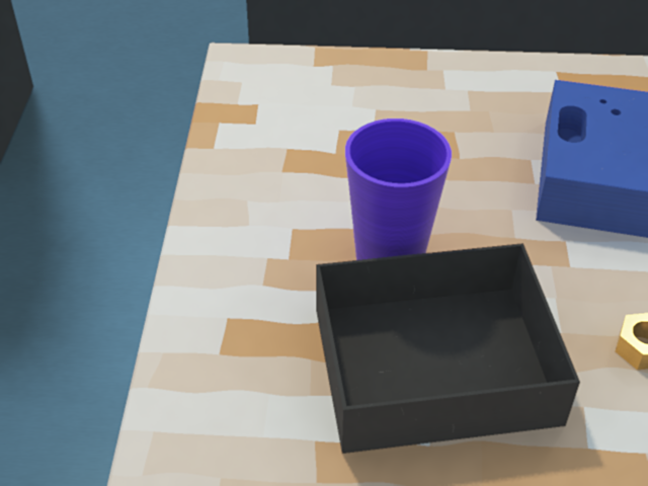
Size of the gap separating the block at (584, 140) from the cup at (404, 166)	8.9 centimetres
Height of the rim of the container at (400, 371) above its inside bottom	4.3 centimetres
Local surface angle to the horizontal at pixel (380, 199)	84 deg
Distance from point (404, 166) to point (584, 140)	15.0 centimetres
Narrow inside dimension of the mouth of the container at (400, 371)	10.9 centimetres
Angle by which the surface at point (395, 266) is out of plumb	0 deg
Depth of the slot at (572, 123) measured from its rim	2.2 centimetres
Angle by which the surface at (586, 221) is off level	90 deg
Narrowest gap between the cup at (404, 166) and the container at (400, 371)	1.2 centimetres
